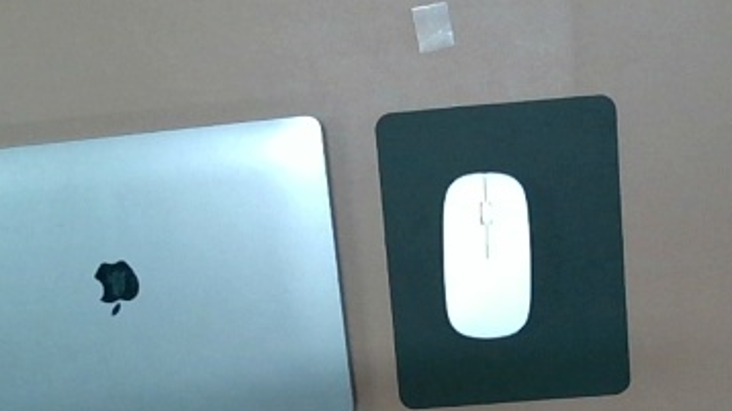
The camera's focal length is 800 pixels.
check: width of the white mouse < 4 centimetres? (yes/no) no
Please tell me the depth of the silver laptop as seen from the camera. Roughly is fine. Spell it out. fifty-five centimetres
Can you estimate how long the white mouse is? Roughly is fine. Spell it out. eleven centimetres
